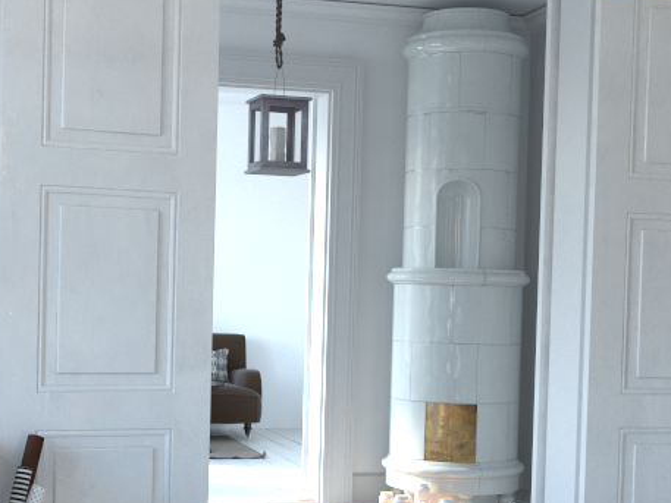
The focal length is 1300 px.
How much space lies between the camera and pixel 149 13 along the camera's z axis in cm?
391

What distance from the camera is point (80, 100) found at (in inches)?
150

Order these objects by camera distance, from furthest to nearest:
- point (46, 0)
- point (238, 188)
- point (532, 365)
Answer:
point (238, 188), point (532, 365), point (46, 0)

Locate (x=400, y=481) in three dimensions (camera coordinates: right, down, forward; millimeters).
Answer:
(350, 1249, 7018)

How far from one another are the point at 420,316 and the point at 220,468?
2.36 meters

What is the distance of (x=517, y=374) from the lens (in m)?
7.11

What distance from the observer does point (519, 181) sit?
7701 millimetres

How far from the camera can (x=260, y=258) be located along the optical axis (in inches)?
446

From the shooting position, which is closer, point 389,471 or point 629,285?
point 629,285

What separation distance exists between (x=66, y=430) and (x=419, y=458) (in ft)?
11.3

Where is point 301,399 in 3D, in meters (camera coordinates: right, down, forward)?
(-0.30, 1.31, 11.40)

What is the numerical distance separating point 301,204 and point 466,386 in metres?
4.78

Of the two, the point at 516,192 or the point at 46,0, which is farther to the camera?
the point at 516,192

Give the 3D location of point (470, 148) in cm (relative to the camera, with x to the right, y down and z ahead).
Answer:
(71, -54, 700)

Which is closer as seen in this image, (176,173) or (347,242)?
(176,173)

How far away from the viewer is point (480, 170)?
23.0 feet

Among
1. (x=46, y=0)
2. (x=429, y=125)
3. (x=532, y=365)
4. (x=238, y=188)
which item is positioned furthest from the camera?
(x=238, y=188)

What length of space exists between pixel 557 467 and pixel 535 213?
10.6ft

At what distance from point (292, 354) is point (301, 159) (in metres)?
5.96

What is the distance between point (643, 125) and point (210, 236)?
1.52m

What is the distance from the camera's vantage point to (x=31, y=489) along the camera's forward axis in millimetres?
3503

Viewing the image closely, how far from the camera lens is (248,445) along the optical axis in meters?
10.0

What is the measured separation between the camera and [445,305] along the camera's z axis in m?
6.93
